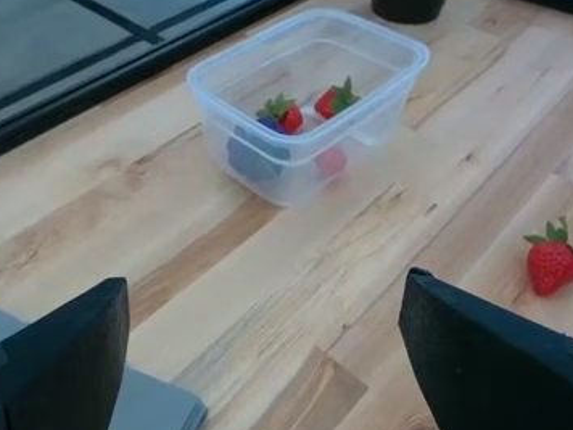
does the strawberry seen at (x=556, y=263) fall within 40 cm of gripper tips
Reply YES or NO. YES
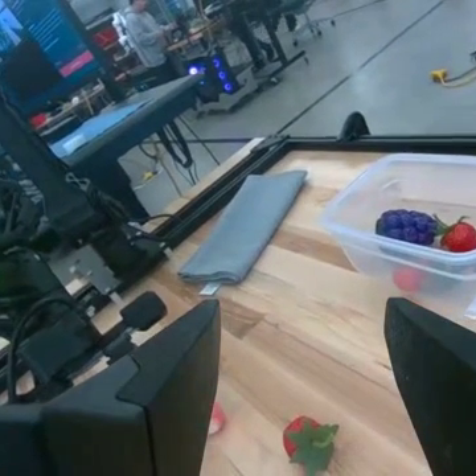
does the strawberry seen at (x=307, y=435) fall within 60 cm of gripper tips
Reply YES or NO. YES
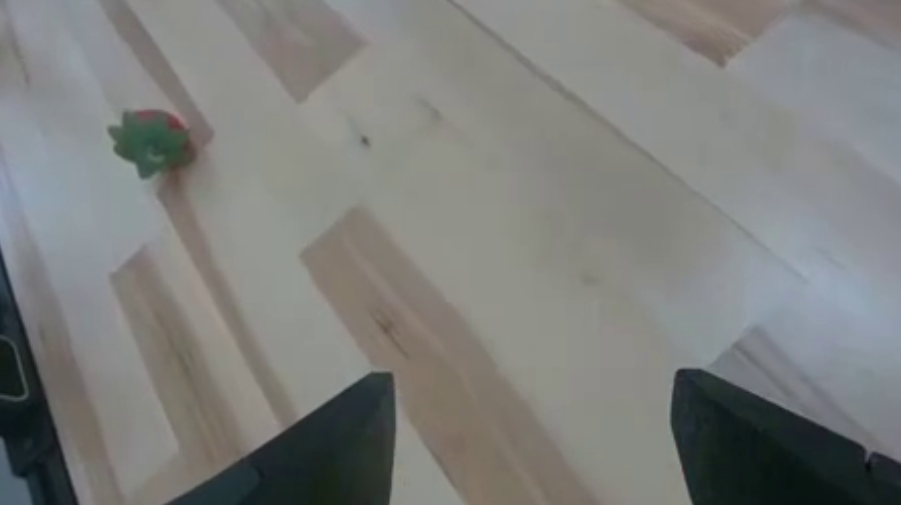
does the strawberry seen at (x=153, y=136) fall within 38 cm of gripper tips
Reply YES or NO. YES
